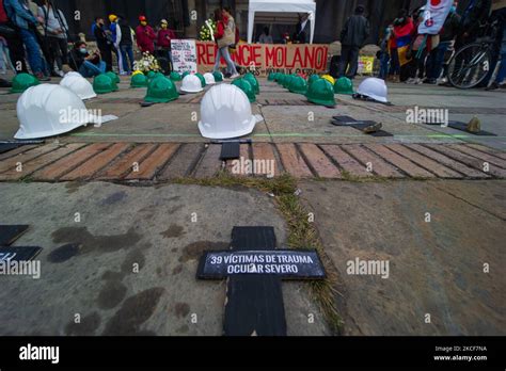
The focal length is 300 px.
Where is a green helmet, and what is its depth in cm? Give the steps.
Position in the image: (161, 91)
Edges: (147, 92), (176, 90)
Apparent size = √((176 − 147)² + (92 − 90)²) = 29 px
True size ≈ 19.6 cm
Distance from the camera = focal length × true size / apparent size = 300 × 19.6 / 29 = 202.8 cm
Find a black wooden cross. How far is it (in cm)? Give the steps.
Position in the image: (256, 279)
Edges: (240, 335), (272, 227)
Apparent size = √((272 − 240)² + (335 − 227)²) = 113 px
True size ≈ 23.7 cm
Distance from the camera = focal length × true size / apparent size = 300 × 23.7 / 113 = 62.9 cm
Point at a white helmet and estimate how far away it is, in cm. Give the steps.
Position in the image: (49, 112)
Edges: (17, 116), (84, 106)
Apparent size = √((84 − 17)² + (116 − 106)²) = 68 px
True size ≈ 28.2 cm
Distance from the camera = focal length × true size / apparent size = 300 × 28.2 / 68 = 124.4 cm
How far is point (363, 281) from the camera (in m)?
0.631
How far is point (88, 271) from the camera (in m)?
0.643
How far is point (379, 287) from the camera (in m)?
0.623
